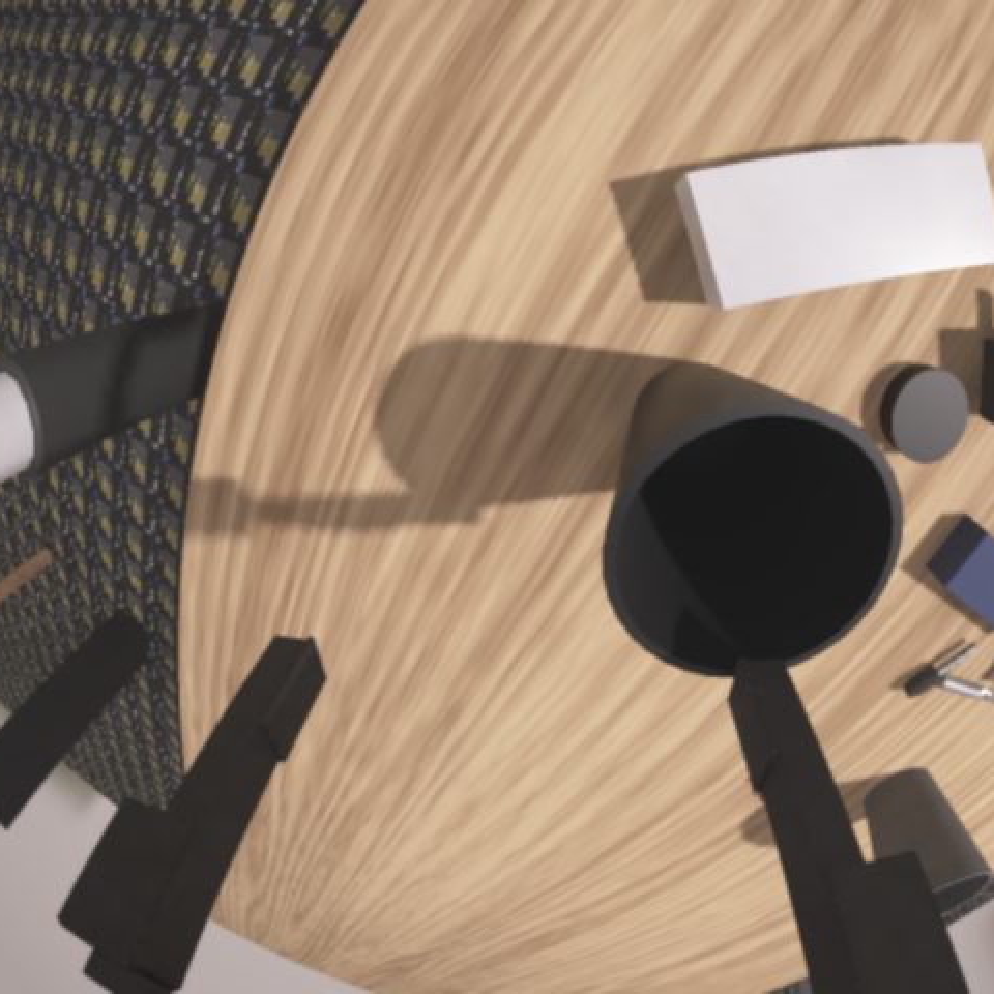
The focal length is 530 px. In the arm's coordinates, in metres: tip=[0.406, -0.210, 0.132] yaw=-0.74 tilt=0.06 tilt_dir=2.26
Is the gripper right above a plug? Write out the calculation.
Plug: pixel (934, 674)
Where the gripper would land: (559, 492)
Gap right in the image ≈ 0.226 m
Gap up in the image ≈ -0.099 m
Image right, in the arm's axes = (cos(yaw), sin(yaw)) = (cos(-0.74), sin(-0.74)) = (0.738, -0.674)
Image up, in the arm's axes = (-sin(yaw), cos(yaw)) = (0.674, 0.738)
Move = gap right × image right + gap up × image up = 0.226 × (0.738, -0.674) + (-0.099) × (0.674, 0.738) = (0.100, -0.225) m
New position = tip + move = (0.406, -0.210) + (0.100, -0.225) = (0.506, -0.435) m
Length of the move = √(0.100² + (-0.225)²) = 0.246 m
Lined up (within 0.02 m)? 0.246 ≥ 0.02, so no
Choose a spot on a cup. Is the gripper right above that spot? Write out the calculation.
Cup: pixel (744, 524)
Where the gripper would land: (559, 492)
Gap right in the image ≈ 0.069 m
Gap up in the image ≈ 0.012 m (as if seen from straight overhead; perspective puts the point's pixel below the landing spot)
Image right, in the arm's axes = (cos(yaw), sin(yaw)) = (cos(-0.74), sin(-0.74)) = (0.738, -0.674)
Image up, in the arm's axes = (-sin(yaw), cos(yaw)) = (0.674, 0.738)
Move = gap right × image right + gap up × image up = 0.069 × (0.738, -0.674) + 0.012 × (0.674, 0.738) = (0.059, -0.038) m
New position = tip + move = (0.406, -0.210) + (0.059, -0.038) = (0.465, -0.248) m
Length of the move = √(0.059² + (-0.038)²) = 0.070 m
Lined up (within 0.02 m)? 0.070 ≥ 0.02, so no
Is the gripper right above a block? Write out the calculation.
Block: pixel (837, 218)
Where the gripper would land: (559, 492)
Gap right in the image ≈ 0.095 m
Gap up in the image ≈ 0.122 m
Image right, in the arm's axes = (cos(yaw), sin(yaw)) = (cos(-0.74), sin(-0.74)) = (0.738, -0.674)
Image up, in the arm's axes = (-sin(yaw), cos(yaw)) = (0.674, 0.738)
Move = gap right × image right + gap up × image up = 0.095 × (0.738, -0.674) + 0.122 × (0.674, 0.738) = (0.152, 0.026) m
New position = tip + move = (0.406, -0.210) + (0.152, 0.026) = (0.558, -0.184) m
Length of the move = √(0.152² + 0.026²) = 0.154 m
Lined up (within 0.02 m)? 0.154 ≥ 0.02, so no
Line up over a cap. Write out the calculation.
Cap: pixel (924, 413)
Where the gripper would land: (559, 492)
Gap right in the image ≈ 0.156 m
Gap up in the image ≈ 0.052 m
Image right, in the arm's axes = (cos(yaw), sin(yaw)) = (cos(-0.74), sin(-0.74)) = (0.738, -0.674)
Image up, in the arm's axes = (-sin(yaw), cos(yaw)) = (0.674, 0.738)
Move = gap right × image right + gap up × image up = 0.156 × (0.738, -0.674) + 0.052 × (0.674, 0.738) = (0.150, -0.067) m
New position = tip + move = (0.406, -0.210) + (0.150, -0.067) = (0.556, -0.277) m
Length of the move = √(0.150² + (-0.067)²) = 0.164 m
Lined up to begin with (within 0.02 m)? 0.164 ≥ 0.02, so no
